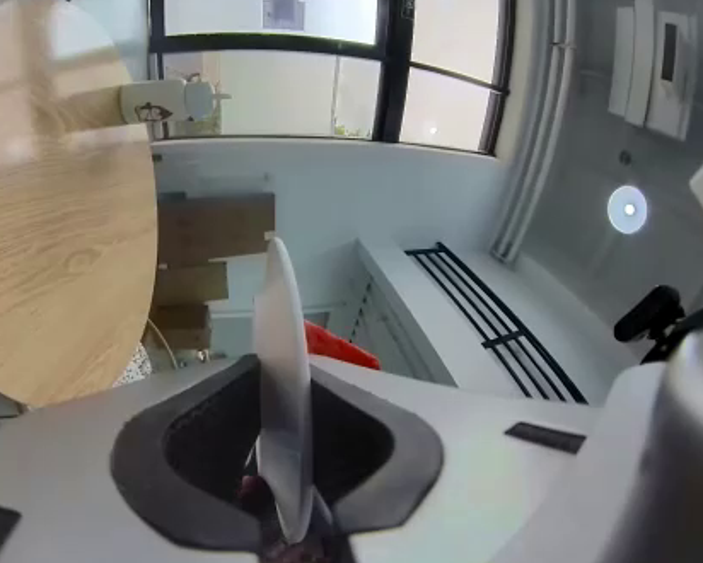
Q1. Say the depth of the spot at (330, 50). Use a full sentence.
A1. From where the picture was taken, the spot at (330, 50) is about 1.92 metres away.

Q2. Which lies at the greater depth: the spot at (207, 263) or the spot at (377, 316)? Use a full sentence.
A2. Looking at the spot at (207, 263) and the spot at (377, 316), the one further back is the spot at (377, 316).

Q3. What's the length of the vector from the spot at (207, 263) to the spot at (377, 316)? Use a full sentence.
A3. A string stretched from the spot at (207, 263) to the spot at (377, 316) would measure 2.11 metres.

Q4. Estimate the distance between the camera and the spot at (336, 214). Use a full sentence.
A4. The scene depth at the spot at (336, 214) is 2.78 metres.

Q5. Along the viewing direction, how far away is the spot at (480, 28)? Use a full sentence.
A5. The distance from the camera to the spot at (480, 28) is 2.29 metres.

